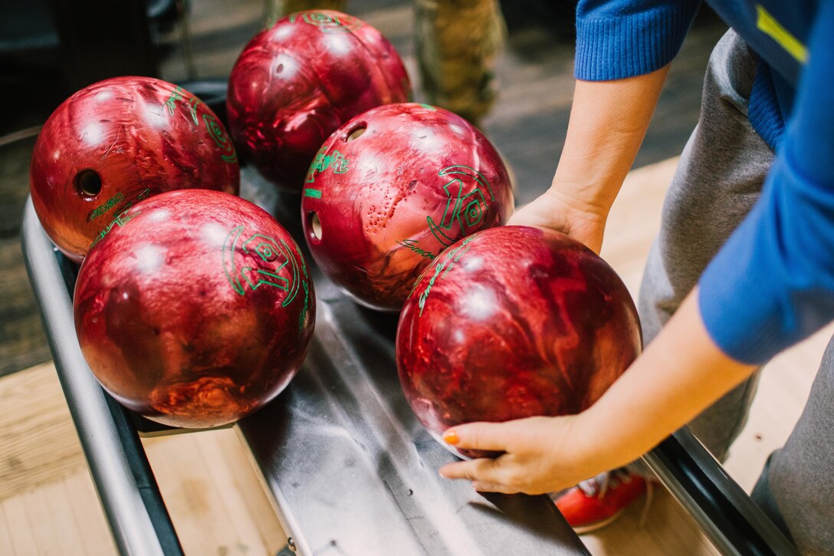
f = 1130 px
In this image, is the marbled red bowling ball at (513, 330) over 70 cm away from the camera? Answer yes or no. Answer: Yes.
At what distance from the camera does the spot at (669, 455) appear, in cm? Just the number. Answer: 113.5
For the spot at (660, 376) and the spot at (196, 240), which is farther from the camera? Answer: spot at (196, 240)
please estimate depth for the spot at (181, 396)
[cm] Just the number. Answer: 106.0
